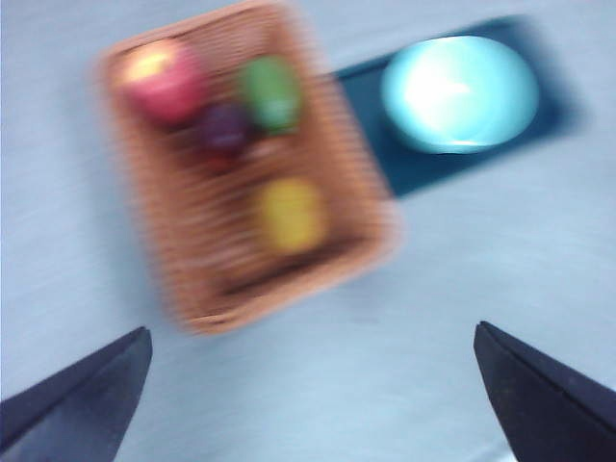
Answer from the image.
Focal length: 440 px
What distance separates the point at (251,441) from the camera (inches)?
About 14.8 inches
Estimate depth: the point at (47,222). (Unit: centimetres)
About 42.7 centimetres
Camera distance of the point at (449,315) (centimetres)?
About 42.0 centimetres
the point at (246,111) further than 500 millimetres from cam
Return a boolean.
False
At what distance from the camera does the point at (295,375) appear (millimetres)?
About 395 millimetres
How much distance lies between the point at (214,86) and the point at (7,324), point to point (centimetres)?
About 30.6 centimetres
